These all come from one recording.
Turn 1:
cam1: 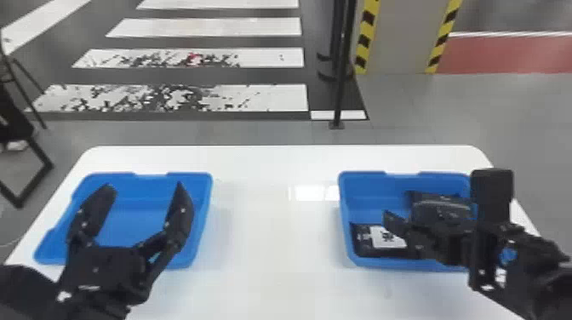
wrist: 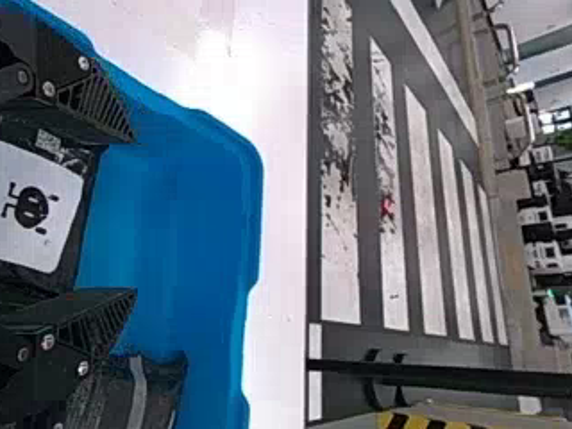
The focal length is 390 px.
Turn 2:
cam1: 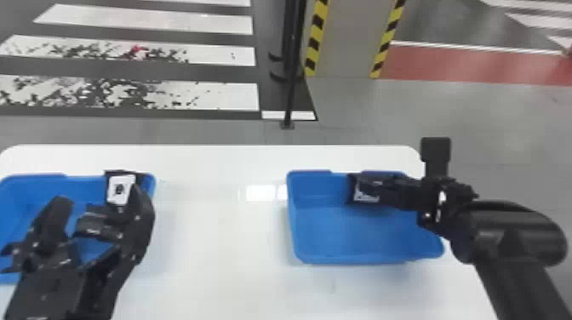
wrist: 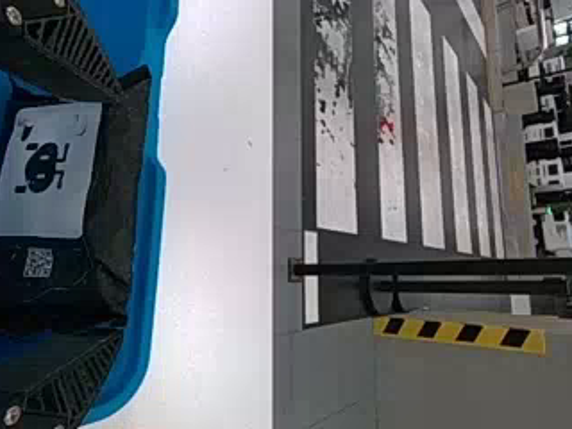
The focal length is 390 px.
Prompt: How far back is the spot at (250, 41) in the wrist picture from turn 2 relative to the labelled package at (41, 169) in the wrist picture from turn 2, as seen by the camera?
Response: Just about 0.22 m.

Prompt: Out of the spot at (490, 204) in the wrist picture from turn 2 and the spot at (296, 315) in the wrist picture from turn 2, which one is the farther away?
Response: I'd go with the spot at (490, 204) in the wrist picture from turn 2.

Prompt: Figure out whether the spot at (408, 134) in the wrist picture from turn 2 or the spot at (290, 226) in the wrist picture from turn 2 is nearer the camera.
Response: The spot at (290, 226) in the wrist picture from turn 2.

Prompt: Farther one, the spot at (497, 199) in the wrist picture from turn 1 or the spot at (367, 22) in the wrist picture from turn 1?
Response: The spot at (497, 199) in the wrist picture from turn 1 is further.

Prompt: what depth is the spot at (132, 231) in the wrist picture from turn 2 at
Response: I'd say 0.18 m.

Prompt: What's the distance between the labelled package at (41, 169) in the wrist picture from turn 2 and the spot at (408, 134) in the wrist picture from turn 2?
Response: Close to 3.06 m.

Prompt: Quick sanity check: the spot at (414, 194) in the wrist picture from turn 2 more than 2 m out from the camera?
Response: Yep

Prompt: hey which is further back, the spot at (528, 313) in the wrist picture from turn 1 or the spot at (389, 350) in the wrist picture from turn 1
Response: The spot at (528, 313) in the wrist picture from turn 1 is the more distant one.

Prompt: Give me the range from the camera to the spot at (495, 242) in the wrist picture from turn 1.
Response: It's 6.22 m away.

